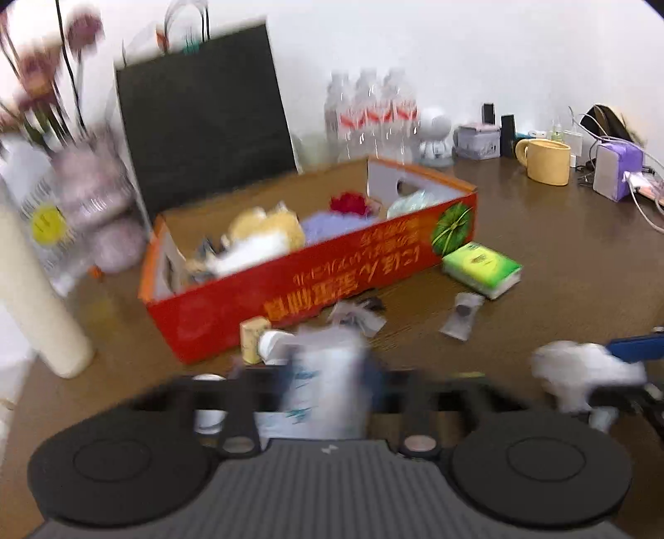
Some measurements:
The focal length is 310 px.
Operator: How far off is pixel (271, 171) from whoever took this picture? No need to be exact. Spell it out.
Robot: forty-six centimetres
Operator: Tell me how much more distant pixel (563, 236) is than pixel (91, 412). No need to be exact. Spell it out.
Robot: twelve centimetres
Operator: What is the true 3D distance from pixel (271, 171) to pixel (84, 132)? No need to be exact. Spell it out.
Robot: thirty-two centimetres
